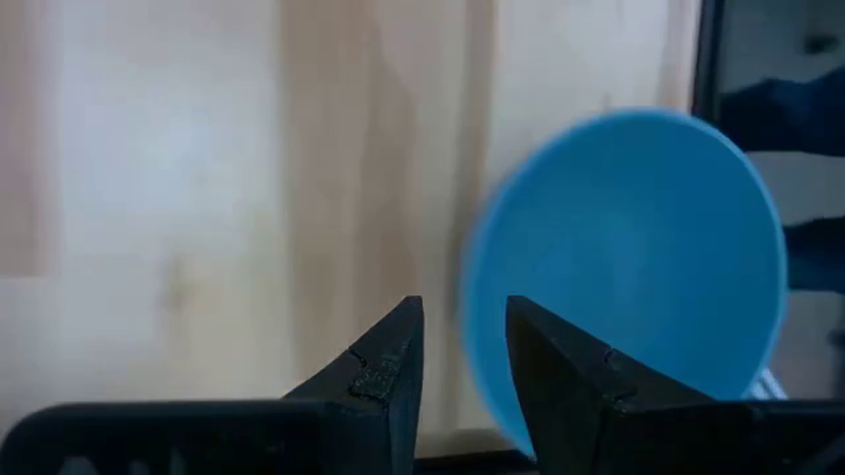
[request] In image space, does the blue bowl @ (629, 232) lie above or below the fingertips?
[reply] above
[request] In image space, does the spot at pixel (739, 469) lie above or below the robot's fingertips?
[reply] below
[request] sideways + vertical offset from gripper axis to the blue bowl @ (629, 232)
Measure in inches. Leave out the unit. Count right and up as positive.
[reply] [+4.1, -0.8]
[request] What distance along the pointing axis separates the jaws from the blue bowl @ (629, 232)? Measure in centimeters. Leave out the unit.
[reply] 13.0
